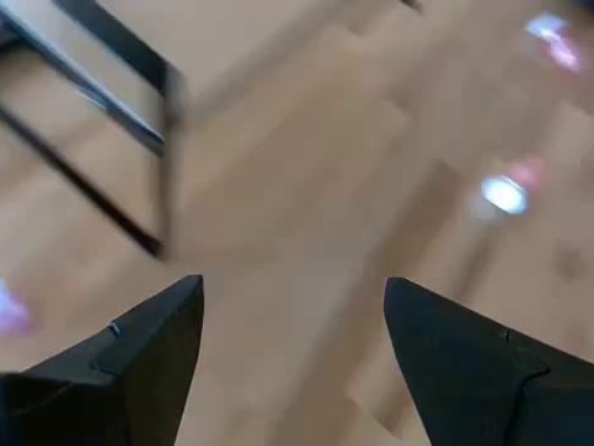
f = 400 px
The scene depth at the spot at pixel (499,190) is 38.5 cm.
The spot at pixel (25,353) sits 22.6 cm from the camera.
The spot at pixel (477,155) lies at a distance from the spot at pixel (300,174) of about 18.4 cm.
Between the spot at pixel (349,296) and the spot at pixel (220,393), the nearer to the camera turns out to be the spot at pixel (220,393).
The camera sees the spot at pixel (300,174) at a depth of 33.2 cm.
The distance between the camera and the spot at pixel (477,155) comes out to 39.8 cm.
